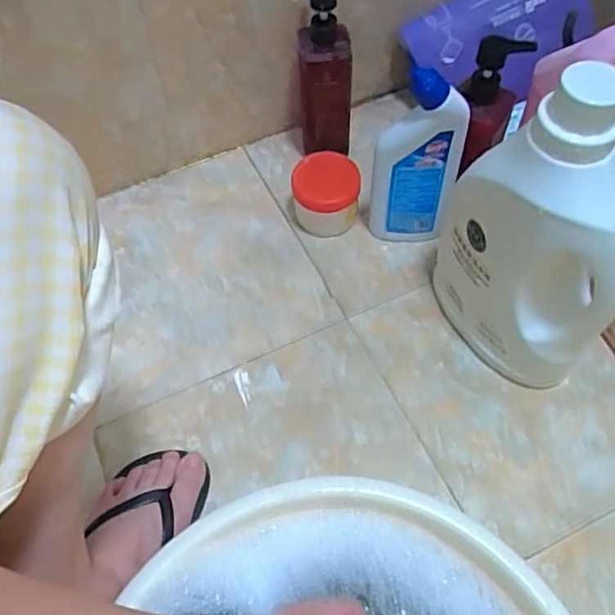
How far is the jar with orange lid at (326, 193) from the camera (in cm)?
74.9
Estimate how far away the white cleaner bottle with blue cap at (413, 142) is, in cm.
67.4
